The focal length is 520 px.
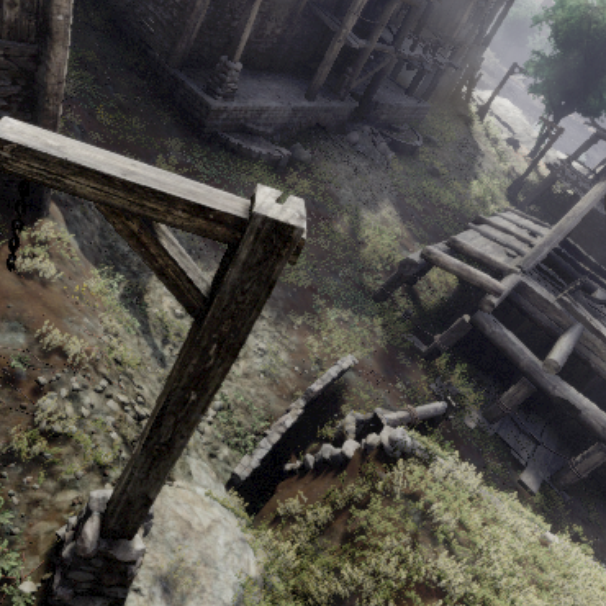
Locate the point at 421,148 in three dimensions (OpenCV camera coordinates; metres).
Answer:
(6.19, -8.16, 26.51)

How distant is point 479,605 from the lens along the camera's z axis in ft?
21.6

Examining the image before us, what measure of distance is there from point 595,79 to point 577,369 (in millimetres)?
29769

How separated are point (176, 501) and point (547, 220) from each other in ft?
103

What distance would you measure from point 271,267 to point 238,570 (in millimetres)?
4816

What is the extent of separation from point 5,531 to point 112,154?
465 cm

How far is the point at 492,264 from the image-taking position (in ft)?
54.3

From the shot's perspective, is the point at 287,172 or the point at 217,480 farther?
the point at 287,172

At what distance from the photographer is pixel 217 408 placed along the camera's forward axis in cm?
1048

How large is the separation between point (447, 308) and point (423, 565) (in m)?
12.6

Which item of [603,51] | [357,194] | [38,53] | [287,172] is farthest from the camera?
[603,51]

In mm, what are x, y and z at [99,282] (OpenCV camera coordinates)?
(-3985, -457, 10291)

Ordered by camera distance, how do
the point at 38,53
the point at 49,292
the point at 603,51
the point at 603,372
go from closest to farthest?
the point at 38,53 → the point at 49,292 → the point at 603,372 → the point at 603,51

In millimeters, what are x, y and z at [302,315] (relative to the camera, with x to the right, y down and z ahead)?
(-18, 246, 14027)

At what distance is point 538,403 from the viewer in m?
16.4

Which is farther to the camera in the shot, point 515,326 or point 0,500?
point 515,326

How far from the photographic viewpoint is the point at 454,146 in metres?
30.7

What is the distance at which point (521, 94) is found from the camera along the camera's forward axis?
7045 cm

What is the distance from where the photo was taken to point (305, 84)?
2086cm

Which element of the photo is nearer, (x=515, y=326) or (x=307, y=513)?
(x=307, y=513)

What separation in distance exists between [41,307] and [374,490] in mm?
5550

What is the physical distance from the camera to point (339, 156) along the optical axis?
2105 centimetres

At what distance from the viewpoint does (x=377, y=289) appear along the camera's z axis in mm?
16361
